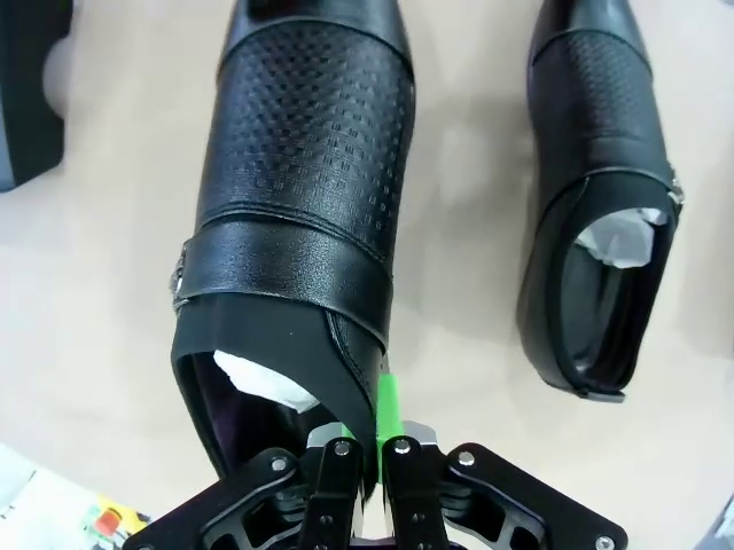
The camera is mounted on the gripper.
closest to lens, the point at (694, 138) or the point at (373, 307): The point at (373, 307).
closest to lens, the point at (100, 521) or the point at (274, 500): The point at (274, 500).
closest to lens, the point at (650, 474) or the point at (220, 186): The point at (220, 186).
